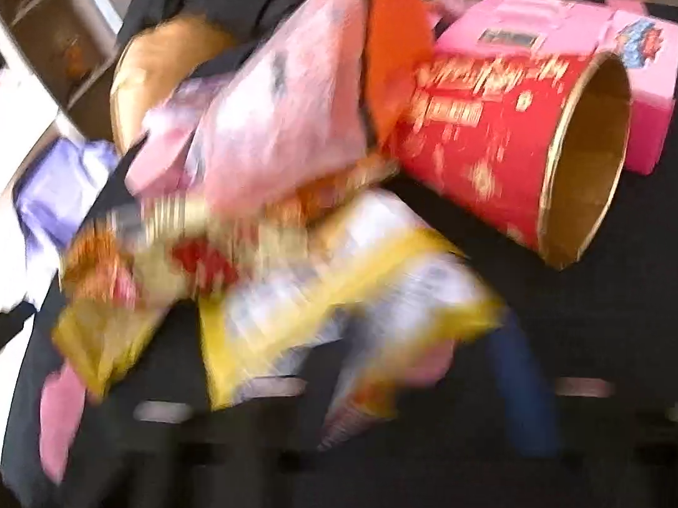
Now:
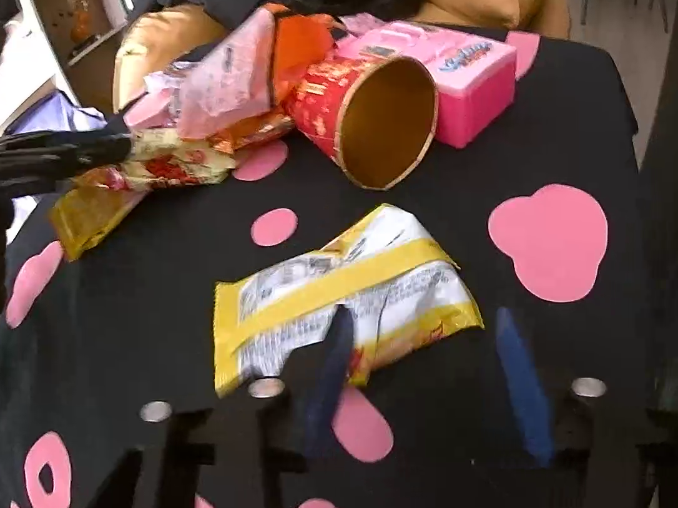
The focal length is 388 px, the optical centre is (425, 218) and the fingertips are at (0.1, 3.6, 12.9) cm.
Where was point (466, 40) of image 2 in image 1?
[616, 17]
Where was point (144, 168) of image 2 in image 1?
[167, 263]
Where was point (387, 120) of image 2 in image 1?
[579, 154]
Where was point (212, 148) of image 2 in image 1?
[270, 223]
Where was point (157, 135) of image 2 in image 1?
[174, 206]
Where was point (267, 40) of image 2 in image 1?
[354, 34]
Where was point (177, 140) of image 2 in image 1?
[209, 215]
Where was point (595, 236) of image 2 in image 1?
out of view
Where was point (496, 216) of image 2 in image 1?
out of view
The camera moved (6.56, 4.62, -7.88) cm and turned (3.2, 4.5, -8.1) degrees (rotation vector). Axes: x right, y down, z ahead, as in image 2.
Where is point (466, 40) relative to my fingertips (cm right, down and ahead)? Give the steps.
Match in image 1: (616, 17)
Lens distortion: too large to triangulate
Depth by eye ~ 24.3 cm
Right of the camera ~ 2.8 cm
Down from the camera ~ -12.1 cm
From the fingertips = (right, down, depth) - fingertips = (2.8, -12.1, 24.3) - (0.1, 3.6, 12.9) = (2.7, -15.7, 11.4) cm
Between the fingers? no
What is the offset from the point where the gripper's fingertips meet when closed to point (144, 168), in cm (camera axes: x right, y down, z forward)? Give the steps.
Match in image 1: (167, 263)
Lens distortion: too large to triangulate
Depth by eye ~ 21.5 cm
Right of the camera ~ -19.5 cm
Down from the camera ~ -3.5 cm
From the fingertips = (right, down, depth) - fingertips = (-19.5, -3.5, 21.5) - (0.1, 3.6, 12.9) = (-19.6, -7.1, 8.6) cm
Between the fingers? no
